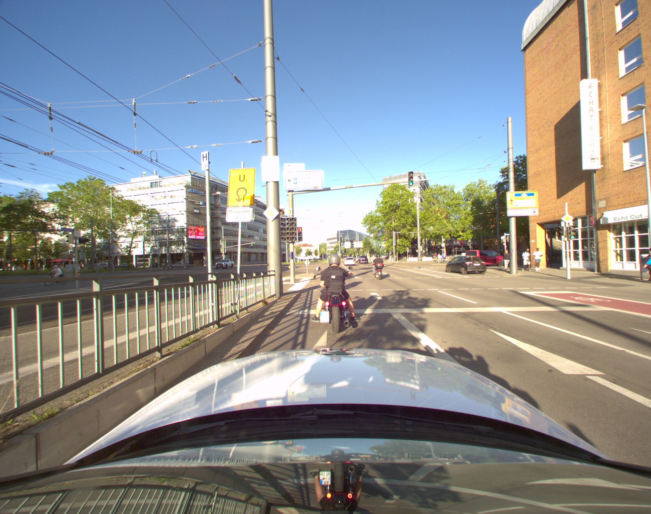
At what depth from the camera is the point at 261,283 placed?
22.6 feet

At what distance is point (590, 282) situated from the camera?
12.4m

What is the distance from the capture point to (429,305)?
8.69 m

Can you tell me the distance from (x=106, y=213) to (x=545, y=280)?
69079 mm

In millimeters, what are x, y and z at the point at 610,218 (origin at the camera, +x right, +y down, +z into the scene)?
(17158, -2215, 14894)

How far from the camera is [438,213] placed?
2298 inches

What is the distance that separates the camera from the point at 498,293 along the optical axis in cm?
964

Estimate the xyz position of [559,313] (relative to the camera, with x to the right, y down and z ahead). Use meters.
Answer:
(5.90, 1.47, 6.25)

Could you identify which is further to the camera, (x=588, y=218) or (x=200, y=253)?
(x=200, y=253)

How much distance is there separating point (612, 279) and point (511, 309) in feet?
38.0

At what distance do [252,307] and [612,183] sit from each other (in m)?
22.1

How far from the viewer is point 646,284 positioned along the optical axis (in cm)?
1081

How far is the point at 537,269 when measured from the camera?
756 inches

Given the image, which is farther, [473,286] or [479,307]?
[473,286]

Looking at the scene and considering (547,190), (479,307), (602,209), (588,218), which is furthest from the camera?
(547,190)

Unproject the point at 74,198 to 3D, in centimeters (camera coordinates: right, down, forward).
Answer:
(-5495, -1216, 5244)

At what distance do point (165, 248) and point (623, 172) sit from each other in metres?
81.0

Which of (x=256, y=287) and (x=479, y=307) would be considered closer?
(x=256, y=287)

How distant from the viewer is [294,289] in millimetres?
11234

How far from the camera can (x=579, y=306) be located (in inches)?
277

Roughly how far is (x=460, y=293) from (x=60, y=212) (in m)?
62.2

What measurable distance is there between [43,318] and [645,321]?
981 centimetres

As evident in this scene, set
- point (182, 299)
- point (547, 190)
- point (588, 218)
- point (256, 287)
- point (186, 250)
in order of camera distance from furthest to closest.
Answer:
1. point (186, 250)
2. point (547, 190)
3. point (588, 218)
4. point (256, 287)
5. point (182, 299)
